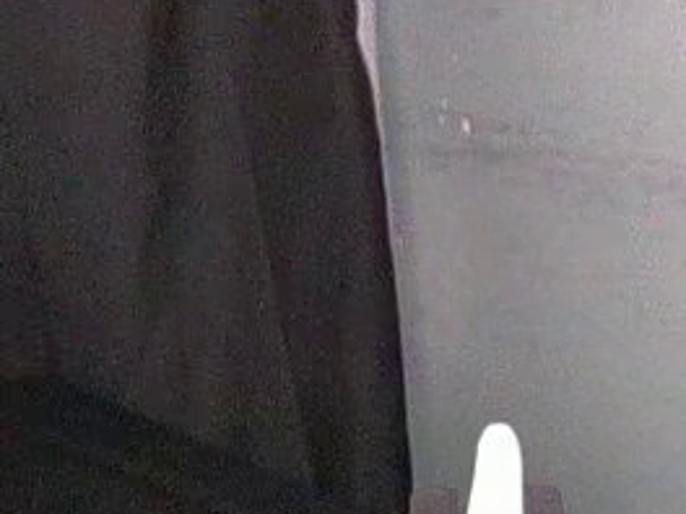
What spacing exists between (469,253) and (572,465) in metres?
0.206

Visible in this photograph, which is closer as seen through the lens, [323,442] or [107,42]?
[107,42]

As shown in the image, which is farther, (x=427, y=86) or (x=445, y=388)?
(x=445, y=388)

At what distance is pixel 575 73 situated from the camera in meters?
0.802

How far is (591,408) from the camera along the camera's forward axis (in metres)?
0.879

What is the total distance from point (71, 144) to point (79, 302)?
14.2 cm

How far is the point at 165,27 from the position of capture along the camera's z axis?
34.74 inches

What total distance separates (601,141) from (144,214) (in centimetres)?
40.3

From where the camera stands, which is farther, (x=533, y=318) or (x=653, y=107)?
(x=533, y=318)

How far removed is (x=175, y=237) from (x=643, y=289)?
0.411 metres

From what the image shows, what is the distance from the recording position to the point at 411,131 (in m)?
0.938

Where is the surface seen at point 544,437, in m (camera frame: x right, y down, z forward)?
(0.179, 0.159, 0.921)

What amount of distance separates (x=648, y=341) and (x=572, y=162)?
0.156 metres

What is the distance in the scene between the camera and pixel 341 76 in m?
0.914

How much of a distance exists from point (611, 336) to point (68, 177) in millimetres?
477

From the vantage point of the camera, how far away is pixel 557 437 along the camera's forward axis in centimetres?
91.1

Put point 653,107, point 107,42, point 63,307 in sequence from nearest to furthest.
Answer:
1. point 653,107
2. point 107,42
3. point 63,307

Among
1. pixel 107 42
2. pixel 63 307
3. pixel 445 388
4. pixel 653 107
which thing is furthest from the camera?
pixel 445 388

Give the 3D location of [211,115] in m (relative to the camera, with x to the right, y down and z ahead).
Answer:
(-0.116, -0.127, 0.916)

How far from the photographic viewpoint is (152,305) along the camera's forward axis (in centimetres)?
94.5

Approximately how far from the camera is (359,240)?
943 mm

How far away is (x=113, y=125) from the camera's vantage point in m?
0.891

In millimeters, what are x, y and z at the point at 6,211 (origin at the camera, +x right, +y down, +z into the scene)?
(-280, -40, 876)
